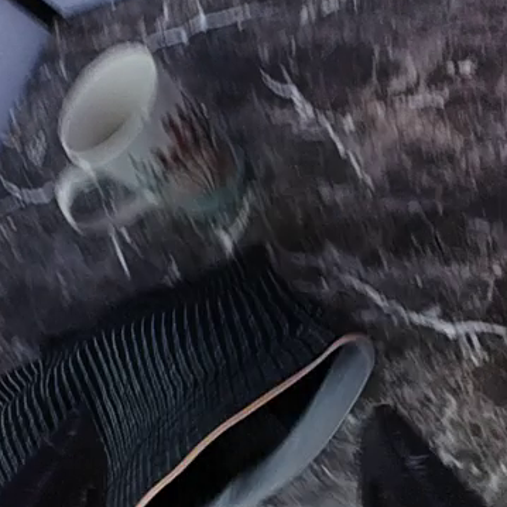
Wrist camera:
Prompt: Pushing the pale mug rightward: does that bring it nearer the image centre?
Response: yes

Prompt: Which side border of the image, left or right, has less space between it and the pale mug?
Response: left

